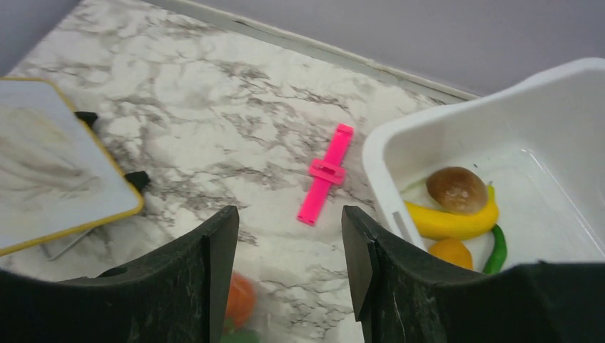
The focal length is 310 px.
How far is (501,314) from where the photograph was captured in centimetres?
3.9

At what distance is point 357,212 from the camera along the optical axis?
0.431 feet

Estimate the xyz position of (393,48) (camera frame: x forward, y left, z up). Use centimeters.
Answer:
(50.6, -14.6, 20.5)

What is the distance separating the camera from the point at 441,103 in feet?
1.612

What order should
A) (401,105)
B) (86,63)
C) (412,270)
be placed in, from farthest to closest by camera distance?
(86,63)
(401,105)
(412,270)

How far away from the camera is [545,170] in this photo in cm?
43.7

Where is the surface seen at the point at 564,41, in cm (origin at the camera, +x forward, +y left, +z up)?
(38.3, -32.6, 16.6)

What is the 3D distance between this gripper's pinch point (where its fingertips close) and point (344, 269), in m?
0.277

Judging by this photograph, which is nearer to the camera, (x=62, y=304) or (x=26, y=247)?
(x=62, y=304)

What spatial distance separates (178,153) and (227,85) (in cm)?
14.2

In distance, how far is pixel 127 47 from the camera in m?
0.558

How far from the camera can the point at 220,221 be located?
0.118 metres

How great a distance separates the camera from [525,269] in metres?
0.034

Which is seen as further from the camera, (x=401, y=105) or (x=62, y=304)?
(x=401, y=105)

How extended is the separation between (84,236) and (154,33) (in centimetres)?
37.5

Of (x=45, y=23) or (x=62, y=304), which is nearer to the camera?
(x=62, y=304)

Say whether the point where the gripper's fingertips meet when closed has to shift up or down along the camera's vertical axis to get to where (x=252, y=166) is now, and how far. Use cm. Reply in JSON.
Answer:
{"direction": "up", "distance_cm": 2.8}

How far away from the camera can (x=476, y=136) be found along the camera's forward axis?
1.264 feet

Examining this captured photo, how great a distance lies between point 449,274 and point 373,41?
1.673 ft

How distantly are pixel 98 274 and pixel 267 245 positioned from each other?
227 millimetres

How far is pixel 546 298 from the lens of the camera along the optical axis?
32 millimetres

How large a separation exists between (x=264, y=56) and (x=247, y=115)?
124 millimetres

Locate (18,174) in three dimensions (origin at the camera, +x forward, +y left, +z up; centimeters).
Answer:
(35.8, 33.5, 0.0)

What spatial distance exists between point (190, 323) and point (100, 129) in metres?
0.517

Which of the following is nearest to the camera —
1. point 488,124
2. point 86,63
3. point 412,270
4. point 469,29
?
point 412,270

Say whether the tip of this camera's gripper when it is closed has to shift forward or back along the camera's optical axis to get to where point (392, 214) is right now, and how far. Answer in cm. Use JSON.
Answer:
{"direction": "forward", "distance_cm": 12.7}

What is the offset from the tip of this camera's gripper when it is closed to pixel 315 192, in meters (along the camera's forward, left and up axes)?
(0.284, -0.022, -0.008)
